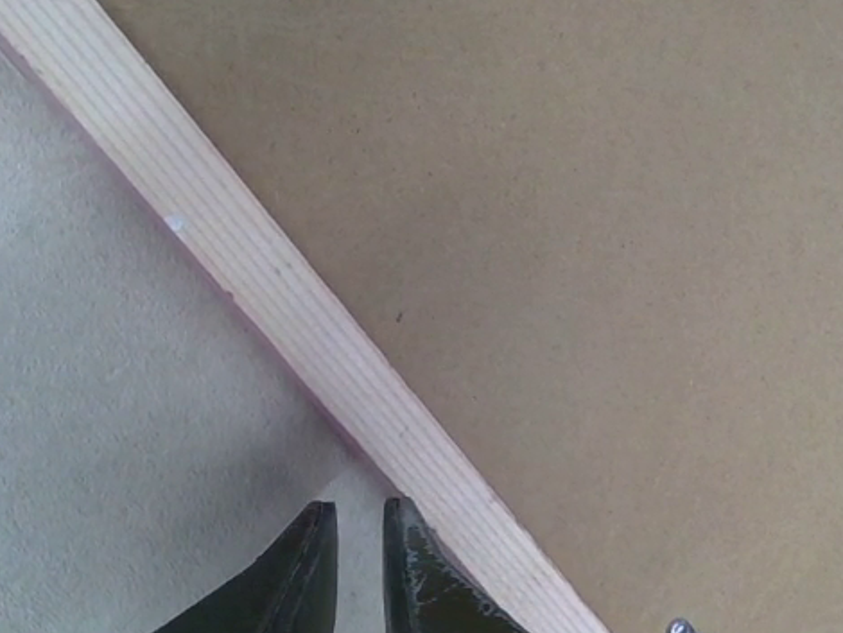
> fingertips to the wood strip at 34,4, forward component along the approach axis only in m? Just the number.
0.049
> For the next grasp on the wood strip at 34,4, shift left or shift right?
left
